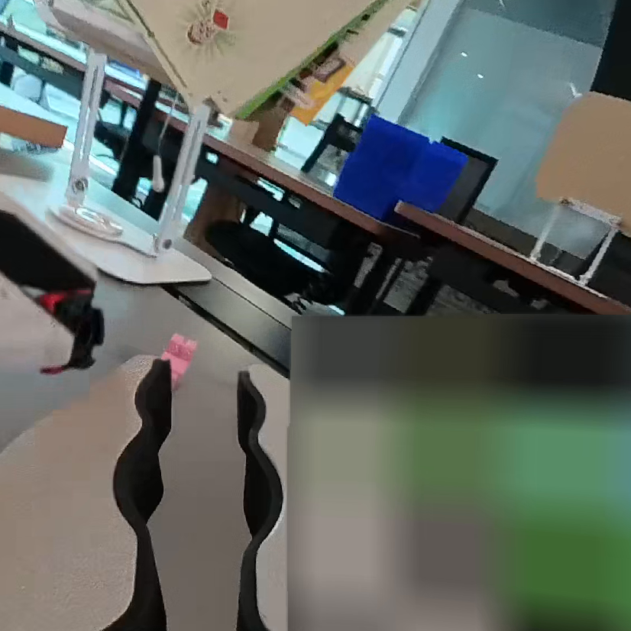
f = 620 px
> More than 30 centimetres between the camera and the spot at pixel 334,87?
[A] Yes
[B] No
[A] Yes
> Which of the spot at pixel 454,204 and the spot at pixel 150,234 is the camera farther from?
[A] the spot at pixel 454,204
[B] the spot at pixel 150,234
[A] the spot at pixel 454,204
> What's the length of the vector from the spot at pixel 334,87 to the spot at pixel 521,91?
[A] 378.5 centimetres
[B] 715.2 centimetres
[A] 378.5 centimetres
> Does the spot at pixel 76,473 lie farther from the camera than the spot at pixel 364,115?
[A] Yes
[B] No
[B] No
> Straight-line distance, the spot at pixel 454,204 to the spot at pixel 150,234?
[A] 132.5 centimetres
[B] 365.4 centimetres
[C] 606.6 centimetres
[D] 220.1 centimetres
[D] 220.1 centimetres
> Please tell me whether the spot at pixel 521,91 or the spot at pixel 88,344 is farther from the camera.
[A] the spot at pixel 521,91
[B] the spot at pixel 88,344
[A] the spot at pixel 521,91
